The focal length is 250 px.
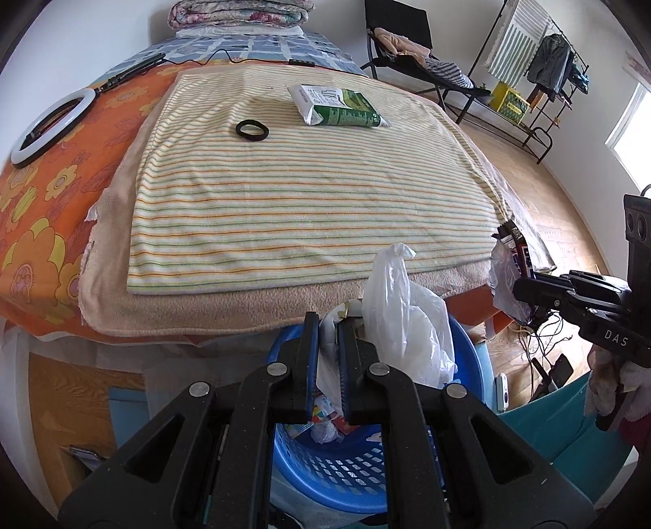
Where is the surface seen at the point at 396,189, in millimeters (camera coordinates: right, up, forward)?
(80, 77, 273)

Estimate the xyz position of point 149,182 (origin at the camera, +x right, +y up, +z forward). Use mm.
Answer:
(-171, 72, 191)

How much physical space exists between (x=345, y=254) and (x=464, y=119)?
2061mm

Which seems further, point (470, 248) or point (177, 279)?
point (470, 248)

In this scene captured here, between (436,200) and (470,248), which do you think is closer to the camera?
(470,248)

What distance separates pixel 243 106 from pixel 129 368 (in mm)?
493

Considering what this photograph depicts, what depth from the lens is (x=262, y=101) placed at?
314 mm

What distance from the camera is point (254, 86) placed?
1.102 feet

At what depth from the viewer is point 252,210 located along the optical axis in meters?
0.211

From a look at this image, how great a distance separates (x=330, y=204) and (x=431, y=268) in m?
0.115

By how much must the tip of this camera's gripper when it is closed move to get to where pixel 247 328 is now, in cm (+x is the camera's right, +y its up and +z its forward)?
(-5.6, -1.7, 3.8)

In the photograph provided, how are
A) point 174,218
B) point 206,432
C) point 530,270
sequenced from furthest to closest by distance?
point 174,218 > point 530,270 > point 206,432

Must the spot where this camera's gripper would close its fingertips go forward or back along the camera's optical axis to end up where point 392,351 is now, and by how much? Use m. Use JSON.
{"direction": "back", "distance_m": 0.024}

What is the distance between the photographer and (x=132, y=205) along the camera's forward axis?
0.570 feet

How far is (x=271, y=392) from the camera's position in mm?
67

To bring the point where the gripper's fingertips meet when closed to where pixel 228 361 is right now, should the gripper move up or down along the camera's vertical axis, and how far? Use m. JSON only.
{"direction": "down", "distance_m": 0.151}

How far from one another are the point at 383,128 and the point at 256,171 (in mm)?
233

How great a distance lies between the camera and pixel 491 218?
315 millimetres

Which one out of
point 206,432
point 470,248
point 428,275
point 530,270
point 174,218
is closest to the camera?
point 206,432

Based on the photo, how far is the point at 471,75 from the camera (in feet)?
4.474

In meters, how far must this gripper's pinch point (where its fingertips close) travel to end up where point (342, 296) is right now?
0.061

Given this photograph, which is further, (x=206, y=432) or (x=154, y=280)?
(x=154, y=280)

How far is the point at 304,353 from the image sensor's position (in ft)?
0.281

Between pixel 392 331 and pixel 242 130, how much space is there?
27.8 cm

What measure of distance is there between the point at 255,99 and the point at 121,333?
347 mm

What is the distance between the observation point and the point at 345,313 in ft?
0.375

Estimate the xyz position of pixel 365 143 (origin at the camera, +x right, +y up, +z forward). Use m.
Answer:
(0.054, 0.155, 0.315)
